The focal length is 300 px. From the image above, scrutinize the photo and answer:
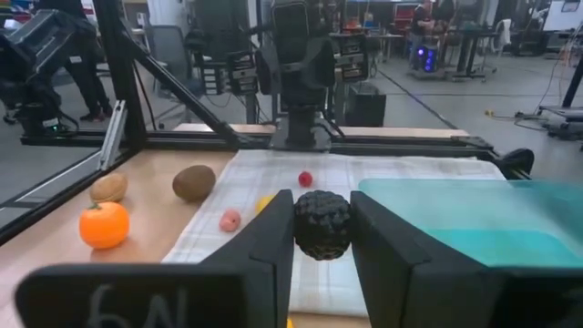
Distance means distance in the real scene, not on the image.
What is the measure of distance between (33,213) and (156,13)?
10.360ft

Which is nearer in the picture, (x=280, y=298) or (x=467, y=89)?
(x=280, y=298)

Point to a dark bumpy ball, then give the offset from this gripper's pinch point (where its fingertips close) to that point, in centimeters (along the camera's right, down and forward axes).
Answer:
(321, 223), offset (-0.1, 0.1, -1.5)

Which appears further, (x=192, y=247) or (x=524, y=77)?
(x=524, y=77)

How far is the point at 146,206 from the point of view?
0.439 metres

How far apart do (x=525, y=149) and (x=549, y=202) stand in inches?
7.93

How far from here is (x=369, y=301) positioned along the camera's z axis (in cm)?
8.5

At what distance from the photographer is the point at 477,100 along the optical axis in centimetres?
427.9

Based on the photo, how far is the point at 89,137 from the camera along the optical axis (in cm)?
66.9

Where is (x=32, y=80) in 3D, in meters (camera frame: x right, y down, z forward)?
(-0.532, -0.169, 0.604)

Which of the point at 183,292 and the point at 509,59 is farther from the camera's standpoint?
the point at 509,59

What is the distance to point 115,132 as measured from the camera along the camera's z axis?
0.582 meters

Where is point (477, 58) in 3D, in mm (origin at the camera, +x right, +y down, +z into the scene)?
(3231, -1782, 5041)

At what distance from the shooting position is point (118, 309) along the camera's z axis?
3.6 centimetres

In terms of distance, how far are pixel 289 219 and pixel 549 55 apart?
627.4 cm

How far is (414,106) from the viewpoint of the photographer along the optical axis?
3874 mm

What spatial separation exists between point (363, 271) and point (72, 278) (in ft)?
0.243

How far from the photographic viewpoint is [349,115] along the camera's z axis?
2418 mm
